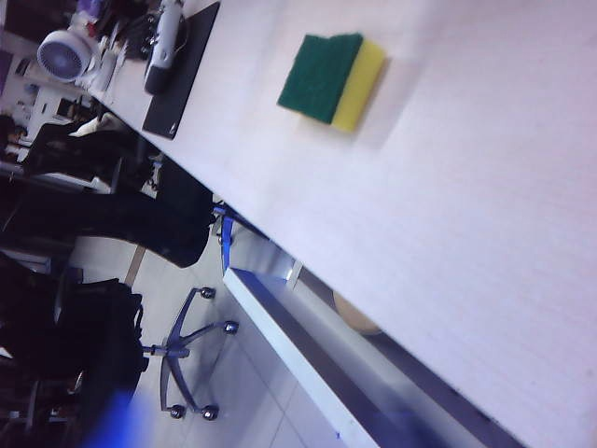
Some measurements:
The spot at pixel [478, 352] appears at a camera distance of 22 cm.
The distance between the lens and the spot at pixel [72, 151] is 210 cm.
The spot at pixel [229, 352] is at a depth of 170 cm.
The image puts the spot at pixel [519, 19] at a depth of 25 cm.
